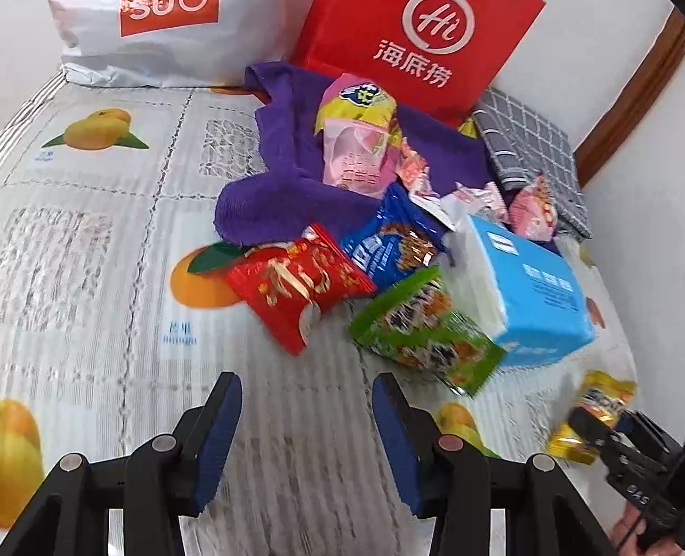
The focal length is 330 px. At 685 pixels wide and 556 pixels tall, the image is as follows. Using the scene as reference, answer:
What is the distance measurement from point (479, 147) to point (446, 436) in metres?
0.424

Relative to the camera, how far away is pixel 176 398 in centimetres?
12.5

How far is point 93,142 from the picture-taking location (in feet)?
0.580

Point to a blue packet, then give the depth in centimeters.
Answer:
[386,246], 19.5 centimeters

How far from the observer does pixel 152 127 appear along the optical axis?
21.1cm

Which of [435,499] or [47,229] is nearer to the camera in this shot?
[435,499]

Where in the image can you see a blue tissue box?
(530,289)

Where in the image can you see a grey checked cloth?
(530, 155)

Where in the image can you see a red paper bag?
[419, 27]

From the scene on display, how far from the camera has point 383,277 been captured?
7.77 inches

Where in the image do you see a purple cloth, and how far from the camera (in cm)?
(290,178), 17.9 cm

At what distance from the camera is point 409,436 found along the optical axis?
79 mm

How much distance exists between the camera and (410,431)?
0.268ft

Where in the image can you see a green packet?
(425,332)

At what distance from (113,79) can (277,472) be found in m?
0.359

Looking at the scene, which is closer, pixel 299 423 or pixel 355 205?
pixel 299 423

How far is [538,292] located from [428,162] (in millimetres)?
213

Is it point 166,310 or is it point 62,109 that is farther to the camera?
point 62,109

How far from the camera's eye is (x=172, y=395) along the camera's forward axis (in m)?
0.125

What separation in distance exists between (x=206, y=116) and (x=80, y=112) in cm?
11.8

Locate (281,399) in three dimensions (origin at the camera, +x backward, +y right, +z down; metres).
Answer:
(-0.147, -0.029, 0.058)

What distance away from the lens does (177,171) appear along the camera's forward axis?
0.197 m

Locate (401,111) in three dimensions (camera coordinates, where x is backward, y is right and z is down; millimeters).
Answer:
(-351, 74, -199)
